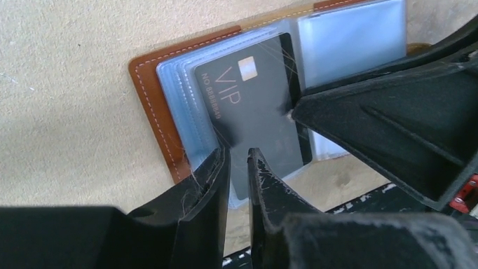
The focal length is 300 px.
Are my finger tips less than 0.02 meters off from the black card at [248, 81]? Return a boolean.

False

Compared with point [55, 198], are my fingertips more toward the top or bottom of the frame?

Top

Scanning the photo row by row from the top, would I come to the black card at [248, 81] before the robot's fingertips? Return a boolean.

True

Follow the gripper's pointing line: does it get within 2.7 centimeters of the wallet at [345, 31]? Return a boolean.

False

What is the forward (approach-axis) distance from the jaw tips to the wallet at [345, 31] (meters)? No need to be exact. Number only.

0.06

